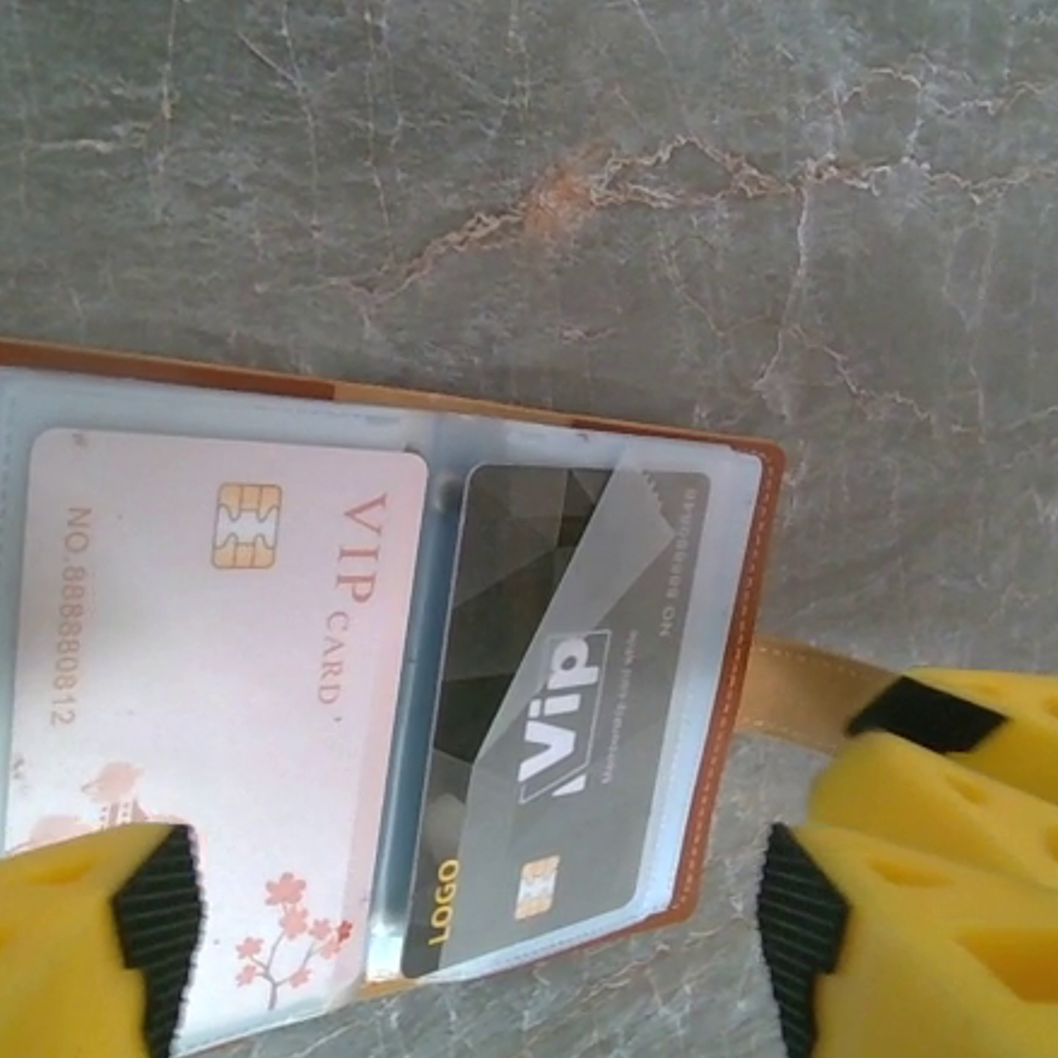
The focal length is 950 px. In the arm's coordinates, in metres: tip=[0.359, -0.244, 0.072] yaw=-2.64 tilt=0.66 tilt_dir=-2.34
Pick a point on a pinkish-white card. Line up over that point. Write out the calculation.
Pinkish-white card: at (218, 586)
Spot straight below the gripper: (275, 699)
Error right in the picture ≈ -0.007 m
Error up in the picture ≈ 0.017 m
Picture right, in the arm's axes = (cos(yaw), sin(yaw)) = (cos(-2.64), sin(-2.64)) = (-0.877, -0.481)
Picture up, in the arm's axes = (-sin(yaw), cos(yaw)) = (0.481, -0.877)
Move = error right × picture right + error up × picture up = -0.007 × (-0.877, -0.481) + 0.017 × (0.481, -0.877) = (0.014, -0.012) m
Goal = tip + move = (0.359, -0.244) + (0.014, -0.012) = (0.373, -0.256) m
Length of the move = √(0.014² + (-0.012)²) = 0.018 m
Lined up to begin with (within 0.02 m)? 0.018 < 0.02, so yes
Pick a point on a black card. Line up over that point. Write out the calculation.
Black card: at (538, 794)
Spot straight below the gripper: (275, 699)
Error right in the picture ≈ 0.046 m
Error up in the picture ≈ -0.032 m
Picture right, in the arm's axes = (cos(yaw), sin(yaw)) = (cos(-2.64), sin(-2.64)) = (-0.877, -0.481)
Picture up, in the arm's axes = (-sin(yaw), cos(yaw)) = (0.481, -0.877)
Move = error right × picture right + error up × picture up = 0.046 × (-0.877, -0.481) + (-0.032) × (0.481, -0.877) = (-0.056, 0.006) m
Goal = tip + move = (0.359, -0.244) + (-0.056, 0.006) = (0.303, -0.238) m
Length of the move = √((-0.056)² + 0.006²) = 0.056 m
Lined up to begin with (within 0.02 m)? 0.056 ≥ 0.02, so no
